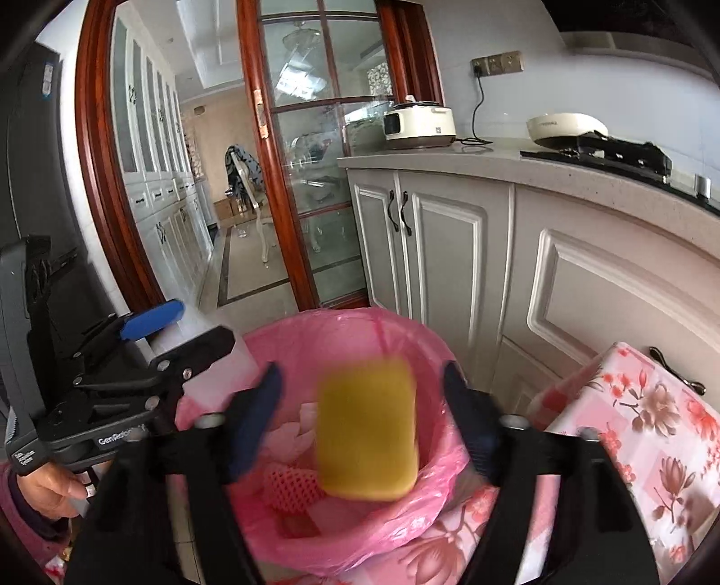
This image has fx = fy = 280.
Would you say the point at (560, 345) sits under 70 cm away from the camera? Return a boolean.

true

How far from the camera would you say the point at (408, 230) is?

The depth is 75.5 cm.

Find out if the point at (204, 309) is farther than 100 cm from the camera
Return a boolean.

true

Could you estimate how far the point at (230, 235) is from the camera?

371.5 cm.

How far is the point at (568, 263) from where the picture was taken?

34.2 cm from the camera.

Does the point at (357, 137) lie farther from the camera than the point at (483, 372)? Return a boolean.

true

